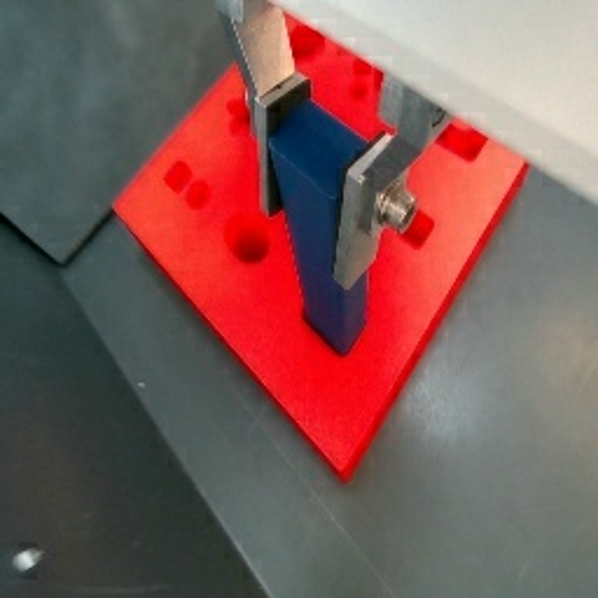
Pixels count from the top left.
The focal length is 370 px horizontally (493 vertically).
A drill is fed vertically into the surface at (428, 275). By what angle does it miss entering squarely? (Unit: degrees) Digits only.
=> 0
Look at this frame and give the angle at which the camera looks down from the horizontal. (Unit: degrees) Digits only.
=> 62
